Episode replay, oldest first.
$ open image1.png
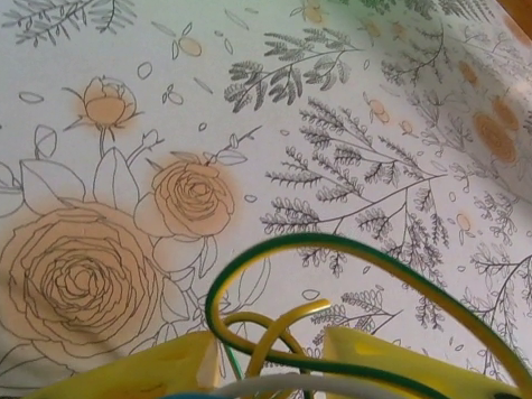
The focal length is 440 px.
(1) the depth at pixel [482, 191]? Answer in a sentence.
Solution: From the viewpoint of this photo, pixel [482, 191] is 0.234 metres away.
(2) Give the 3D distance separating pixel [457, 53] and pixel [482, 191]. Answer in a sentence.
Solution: The vector from pixel [457, 53] to pixel [482, 191] has a length of 0.126 metres.
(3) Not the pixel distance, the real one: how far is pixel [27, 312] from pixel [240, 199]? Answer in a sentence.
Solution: distance from pixel [27, 312] to pixel [240, 199] is roughly 0.070 metres
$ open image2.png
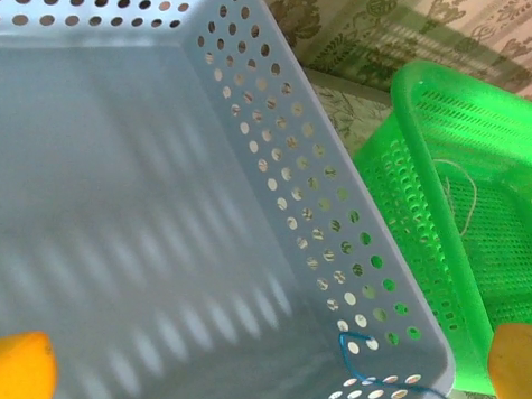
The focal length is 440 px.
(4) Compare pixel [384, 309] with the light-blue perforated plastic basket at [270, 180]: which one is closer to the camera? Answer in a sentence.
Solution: Of pixel [384, 309] and the light-blue perforated plastic basket at [270, 180], the shallower in depth is pixel [384, 309].
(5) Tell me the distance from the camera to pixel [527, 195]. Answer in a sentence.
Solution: Pixel [527, 195] is at a depth of 0.545 metres.
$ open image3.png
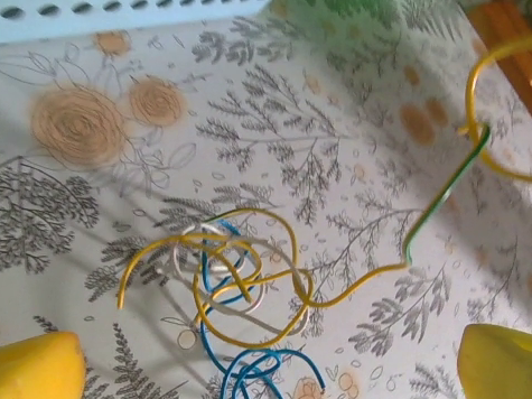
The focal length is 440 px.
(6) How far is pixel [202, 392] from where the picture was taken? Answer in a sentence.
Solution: In this image, the depth of pixel [202, 392] is roughly 0.178 metres.
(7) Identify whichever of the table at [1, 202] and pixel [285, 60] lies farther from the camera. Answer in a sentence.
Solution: Out of the table at [1, 202] and pixel [285, 60], the one further from the camera is pixel [285, 60].
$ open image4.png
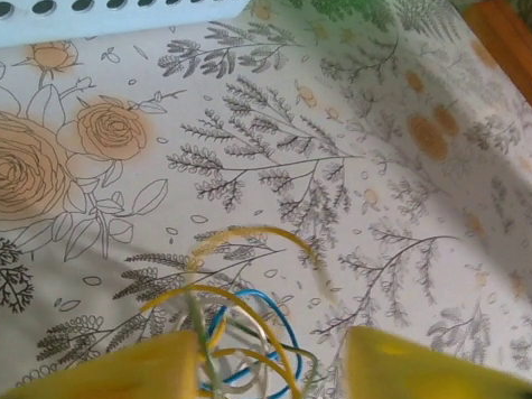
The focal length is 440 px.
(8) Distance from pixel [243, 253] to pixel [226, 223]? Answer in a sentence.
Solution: The distance from pixel [226, 223] to pixel [243, 253] is 0.014 metres.
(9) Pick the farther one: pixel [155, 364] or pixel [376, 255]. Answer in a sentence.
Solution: Of pixel [155, 364] and pixel [376, 255], the more distant from the viewpoint is pixel [376, 255].
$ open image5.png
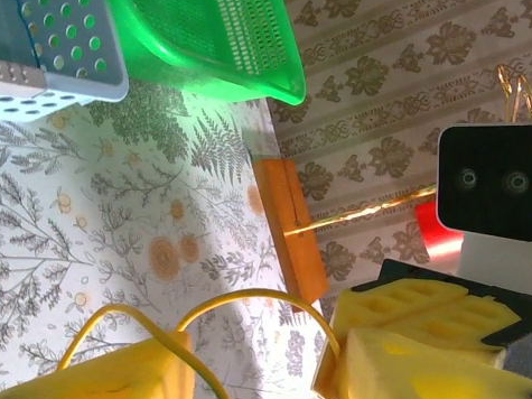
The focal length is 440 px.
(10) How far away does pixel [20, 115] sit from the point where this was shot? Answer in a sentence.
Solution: From the lens, pixel [20, 115] is about 0.270 metres away.
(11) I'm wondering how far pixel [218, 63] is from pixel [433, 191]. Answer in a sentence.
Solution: In the real scene, pixel [433, 191] and pixel [218, 63] are separated by 0.335 metres, point to point.
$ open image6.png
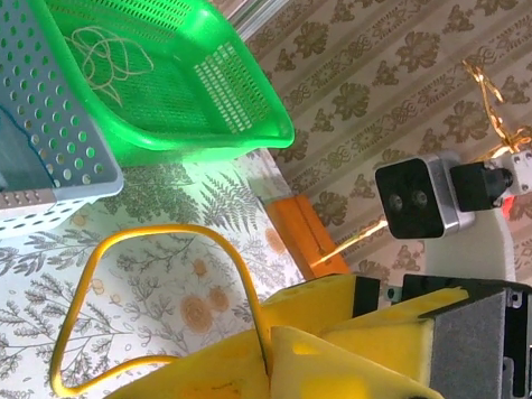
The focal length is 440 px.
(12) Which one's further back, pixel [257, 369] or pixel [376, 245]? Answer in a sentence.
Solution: Of pixel [257, 369] and pixel [376, 245], the more remote from the camera is pixel [376, 245].
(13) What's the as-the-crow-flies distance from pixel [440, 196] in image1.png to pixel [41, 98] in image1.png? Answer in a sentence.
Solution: The estimated distance from pixel [41, 98] in image1.png to pixel [440, 196] in image1.png is 0.172 metres.
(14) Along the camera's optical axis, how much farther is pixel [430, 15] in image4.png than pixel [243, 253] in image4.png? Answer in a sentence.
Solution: The depth of pixel [430, 15] in image4.png exceeds that of pixel [243, 253] in image4.png by 0.243 metres.
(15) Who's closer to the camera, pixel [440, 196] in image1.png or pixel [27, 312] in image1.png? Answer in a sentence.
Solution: From the camera's viewpoint, the closer of pixel [440, 196] in image1.png and pixel [27, 312] in image1.png is pixel [27, 312] in image1.png.
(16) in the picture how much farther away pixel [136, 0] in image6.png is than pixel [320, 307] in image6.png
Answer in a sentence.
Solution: Pixel [136, 0] in image6.png is more remote from the camera than pixel [320, 307] in image6.png by 0.332 metres.
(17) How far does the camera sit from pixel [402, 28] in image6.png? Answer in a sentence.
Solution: Pixel [402, 28] in image6.png is at a depth of 0.718 metres.
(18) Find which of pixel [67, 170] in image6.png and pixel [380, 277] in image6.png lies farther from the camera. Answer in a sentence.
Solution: When pixel [67, 170] in image6.png and pixel [380, 277] in image6.png are compared by camera distance, the farther is pixel [380, 277] in image6.png.
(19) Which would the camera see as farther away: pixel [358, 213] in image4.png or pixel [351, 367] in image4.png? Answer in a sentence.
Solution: In terms of distance to the camera, between pixel [358, 213] in image4.png and pixel [351, 367] in image4.png the larger belongs to pixel [358, 213] in image4.png.
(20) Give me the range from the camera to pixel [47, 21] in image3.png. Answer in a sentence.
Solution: Pixel [47, 21] in image3.png has a depth from the camera of 0.183 metres.
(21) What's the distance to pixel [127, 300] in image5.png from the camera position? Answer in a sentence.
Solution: The depth of pixel [127, 300] in image5.png is 0.332 metres.
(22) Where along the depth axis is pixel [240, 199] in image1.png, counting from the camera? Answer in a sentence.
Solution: Looking through the camera, pixel [240, 199] in image1.png is about 0.144 metres away.
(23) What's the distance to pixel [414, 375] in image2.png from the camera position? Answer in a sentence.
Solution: Pixel [414, 375] in image2.png sits 0.238 metres from the camera.
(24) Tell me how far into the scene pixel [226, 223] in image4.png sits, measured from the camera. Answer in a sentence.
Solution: Pixel [226, 223] in image4.png is at a depth of 0.179 metres.
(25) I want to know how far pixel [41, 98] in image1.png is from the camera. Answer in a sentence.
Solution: Judging by eye, pixel [41, 98] in image1.png is 0.122 metres from the camera.
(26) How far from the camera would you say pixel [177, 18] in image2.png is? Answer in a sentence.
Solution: Relative to the camera, pixel [177, 18] in image2.png sits at a depth of 0.302 metres.
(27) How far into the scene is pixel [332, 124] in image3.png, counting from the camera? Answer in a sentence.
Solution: The distance from the camera to pixel [332, 124] in image3.png is 0.291 metres.
